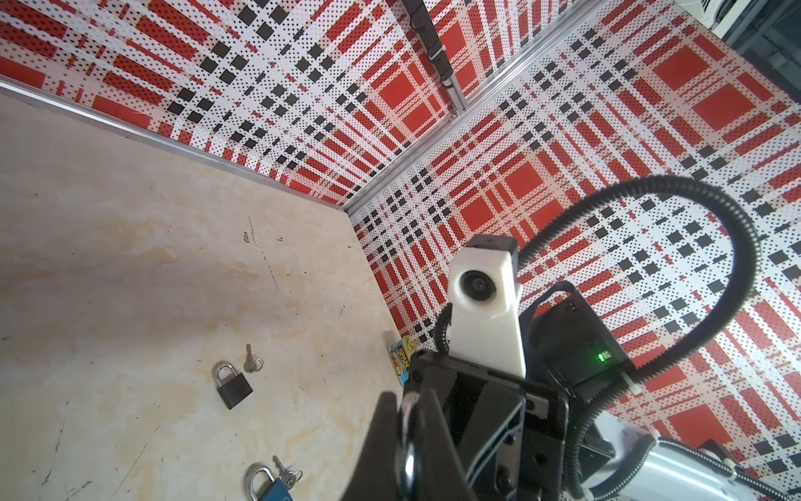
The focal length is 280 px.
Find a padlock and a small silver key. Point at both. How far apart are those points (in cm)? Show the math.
Padlock: pixel (235, 390), depth ≈ 35.3 cm
Small silver key: pixel (290, 477), depth ≈ 36.3 cm
Difference in the image plane ≈ 12.7 cm
Depth difference = 36.3 - 35.3 = 1.0 cm
Distance = sqrt(difference in the image plane^2 + depth difference^2) = sqrt(12.7^2 + 1.0^2) = 12.7 cm
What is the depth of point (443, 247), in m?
0.806
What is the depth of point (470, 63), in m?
0.681
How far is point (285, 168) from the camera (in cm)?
70.6
